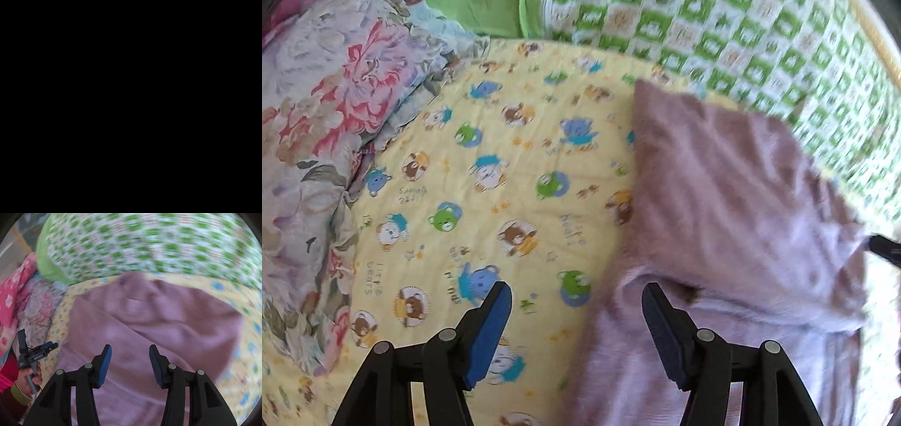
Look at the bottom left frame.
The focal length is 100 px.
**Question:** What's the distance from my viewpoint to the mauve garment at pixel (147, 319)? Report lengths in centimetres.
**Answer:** approximately 21.4 centimetres

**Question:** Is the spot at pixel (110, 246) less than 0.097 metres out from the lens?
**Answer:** no

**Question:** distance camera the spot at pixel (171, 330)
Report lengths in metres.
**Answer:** approximately 0.182 metres

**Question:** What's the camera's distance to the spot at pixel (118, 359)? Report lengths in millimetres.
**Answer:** approximately 181 millimetres

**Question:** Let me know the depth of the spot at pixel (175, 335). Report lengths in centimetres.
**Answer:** approximately 17.7 centimetres

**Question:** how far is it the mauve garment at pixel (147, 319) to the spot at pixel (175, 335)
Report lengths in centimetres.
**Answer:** approximately 6.8 centimetres

